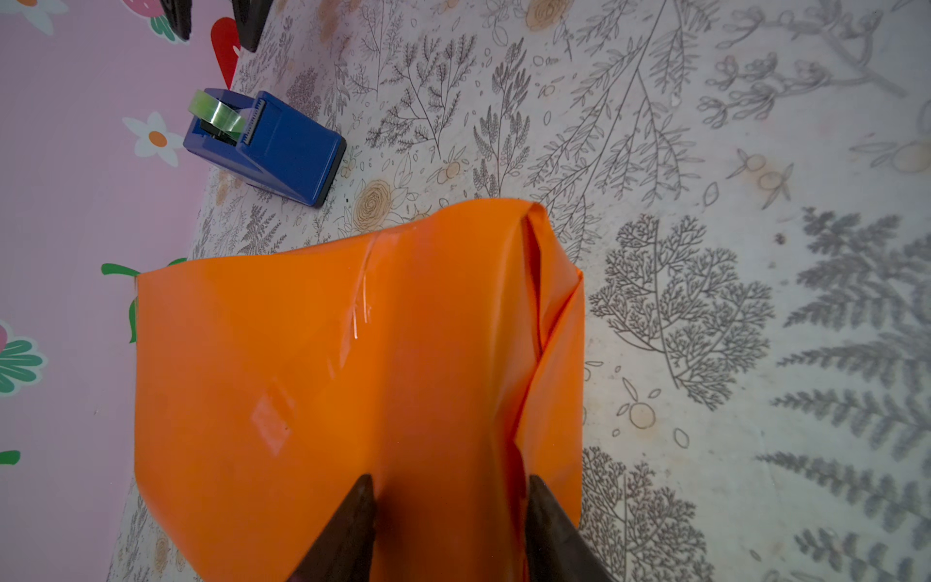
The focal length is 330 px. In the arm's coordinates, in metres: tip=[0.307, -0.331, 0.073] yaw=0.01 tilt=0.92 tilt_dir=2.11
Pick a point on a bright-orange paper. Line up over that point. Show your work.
Bright-orange paper: pixel (386, 354)
Where the gripper would land: (449, 494)
Error right in the image ≈ -0.014 m
Error up in the image ≈ 0.037 m
Image right, in the arm's axes = (cos(yaw), sin(yaw)) = (cos(0.01), sin(0.01)) = (1.000, 0.010)
Image up, in the arm's axes = (-sin(yaw), cos(yaw)) = (-0.010, 1.000)
Move = error right × image right + error up × image up = -0.014 × (1.000, 0.010) + 0.037 × (-0.010, 1.000) = (-0.014, 0.037) m
Goal = tip + move = (0.307, -0.331) + (-0.014, 0.037) = (0.293, -0.294) m
Distance to move = √((-0.014)² + 0.037²) = 0.040 m
Already lined up (within 0.02 m)? 0.040 ≥ 0.02, so no
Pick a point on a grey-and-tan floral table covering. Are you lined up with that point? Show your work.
Grey-and-tan floral table covering: pixel (713, 136)
Where the gripper would land: (449, 494)
Error right in the image ≈ 0.089 m
Error up in the image ≈ 0.123 m
Image right, in the arm's axes = (cos(yaw), sin(yaw)) = (cos(0.01), sin(0.01)) = (1.000, 0.010)
Image up, in the arm's axes = (-sin(yaw), cos(yaw)) = (-0.010, 1.000)
Move = error right × image right + error up × image up = 0.089 × (1.000, 0.010) + 0.123 × (-0.010, 1.000) = (0.088, 0.124) m
Goal = tip + move = (0.307, -0.331) + (0.088, 0.124) = (0.395, -0.207) m
Distance to move = √(0.088² + 0.124²) = 0.152 m
Lined up (within 0.02 m)? 0.152 ≥ 0.02, so no
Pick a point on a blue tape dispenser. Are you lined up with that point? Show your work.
Blue tape dispenser: pixel (253, 136)
Where the gripper would land: (449, 494)
Error right in the image ≈ -0.164 m
Error up in the image ≈ 0.199 m
Image right, in the arm's axes = (cos(yaw), sin(yaw)) = (cos(0.01), sin(0.01)) = (1.000, 0.010)
Image up, in the arm's axes = (-sin(yaw), cos(yaw)) = (-0.010, 1.000)
Move = error right × image right + error up × image up = -0.164 × (1.000, 0.010) + 0.199 × (-0.010, 1.000) = (-0.166, 0.197) m
Goal = tip + move = (0.307, -0.331) + (-0.166, 0.197) = (0.141, -0.134) m
Distance to move = √((-0.166)² + 0.197²) = 0.258 m
Lined up (within 0.02 m)? 0.258 ≥ 0.02, so no
